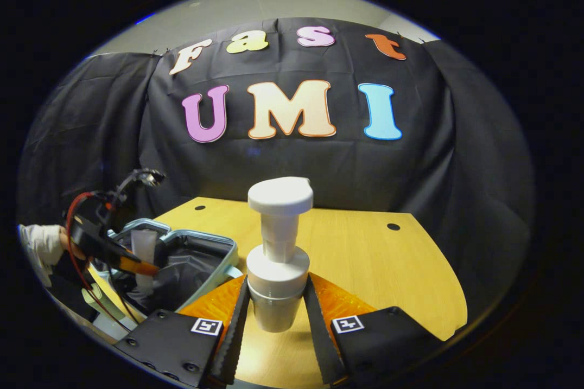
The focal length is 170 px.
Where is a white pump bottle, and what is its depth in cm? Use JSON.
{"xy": [279, 197], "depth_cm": 8.4}
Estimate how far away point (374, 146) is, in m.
0.602
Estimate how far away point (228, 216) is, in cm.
70.7
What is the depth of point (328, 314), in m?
0.076
